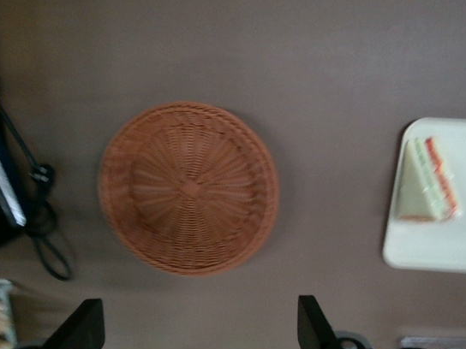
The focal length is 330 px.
measured depth of the sandwich at (429, 183): 524 millimetres.
the reddish-brown wicker basket at (189, 188) camera range: 585 millimetres.
range to pixel (392, 259): 591 millimetres.
sensor-to-pixel (455, 127) distance: 536 millimetres.
Euclidean distance the reddish-brown wicker basket at (189, 188) to the sandwich at (429, 183): 399 millimetres.
pixel (221, 67) camera distance: 549 millimetres.
range pixel (392, 259) to pixel (280, 267): 206 millimetres.
measured depth of pixel (280, 267): 614 millimetres.
